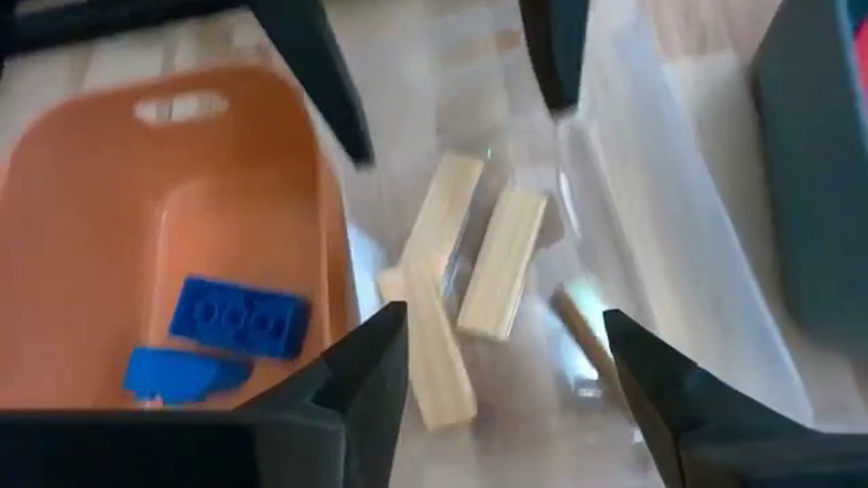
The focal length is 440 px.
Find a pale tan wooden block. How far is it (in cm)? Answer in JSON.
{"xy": [486, 316], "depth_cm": 20.7}
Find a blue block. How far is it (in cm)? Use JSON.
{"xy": [248, 320], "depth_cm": 22.1}
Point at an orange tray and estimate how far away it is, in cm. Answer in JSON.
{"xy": [145, 202], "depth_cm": 26.5}
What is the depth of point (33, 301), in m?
0.203
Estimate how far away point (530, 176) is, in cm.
24.3
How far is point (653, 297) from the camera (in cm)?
21.6
